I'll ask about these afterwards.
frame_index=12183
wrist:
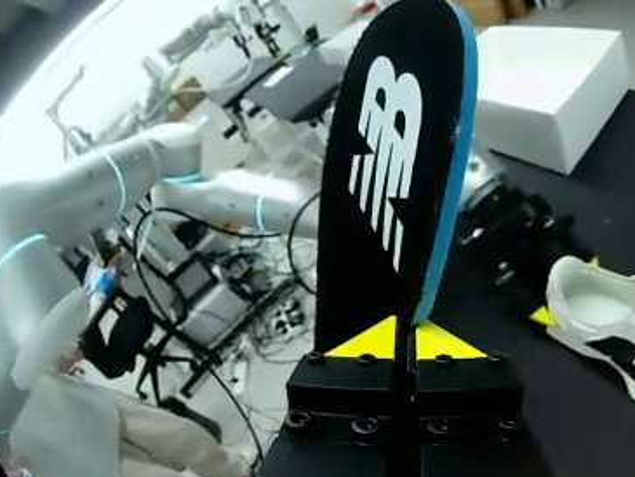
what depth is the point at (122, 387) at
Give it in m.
2.47 metres
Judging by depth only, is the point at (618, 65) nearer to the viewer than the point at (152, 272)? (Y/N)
Y
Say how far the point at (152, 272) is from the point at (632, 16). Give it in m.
3.95 metres
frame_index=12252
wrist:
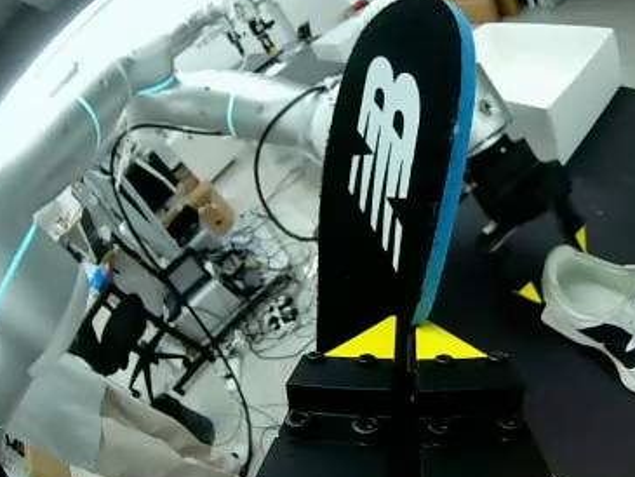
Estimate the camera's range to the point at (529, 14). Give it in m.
2.51 metres
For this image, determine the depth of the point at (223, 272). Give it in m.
2.08 metres
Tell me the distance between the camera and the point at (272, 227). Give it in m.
2.46 metres
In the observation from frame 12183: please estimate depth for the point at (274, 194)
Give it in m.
0.59 metres
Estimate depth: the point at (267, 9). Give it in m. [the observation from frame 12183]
3.50 metres
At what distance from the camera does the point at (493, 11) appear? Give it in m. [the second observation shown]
2.66 metres
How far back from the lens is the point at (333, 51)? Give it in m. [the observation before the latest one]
1.67 metres
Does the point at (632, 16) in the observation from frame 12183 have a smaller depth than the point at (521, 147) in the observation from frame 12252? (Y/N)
N
